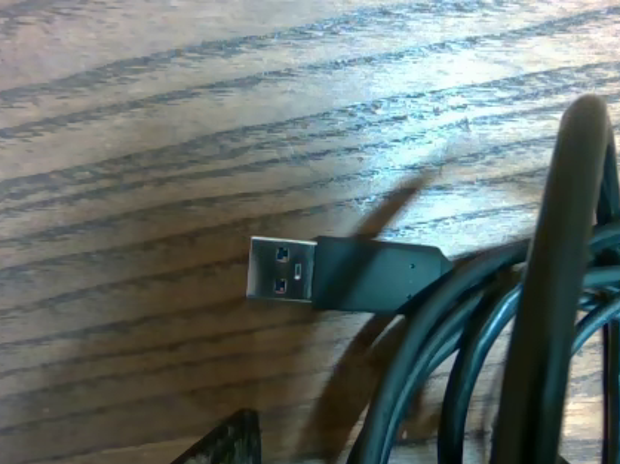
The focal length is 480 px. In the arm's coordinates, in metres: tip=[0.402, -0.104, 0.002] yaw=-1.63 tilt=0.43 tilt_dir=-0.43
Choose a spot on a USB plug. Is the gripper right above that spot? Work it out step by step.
USB plug: pixel (284, 273)
Spot straight below the gripper: (377, 438)
Offset right in the image ≈ -0.018 m
Offset up in the image ≈ 0.032 m
Image right, in the arm's axes = (cos(yaw), sin(yaw)) = (cos(-1.63), sin(-1.63)) = (-0.059, -0.998)
Image up, in the arm's axes = (-sin(yaw), cos(yaw)) = (0.998, -0.059)
Move = offset right × image right + offset up × image up = -0.018 × (-0.059, -0.998) + 0.032 × (0.998, -0.059) = (0.033, 0.016) m
Target = tip + move = (0.402, -0.104) + (0.033, 0.016) = (0.435, -0.088) m
Distance to move = √(0.033² + 0.016²) = 0.037 m
Lined up (within 0.02 m)? 0.037 ≥ 0.02, so no
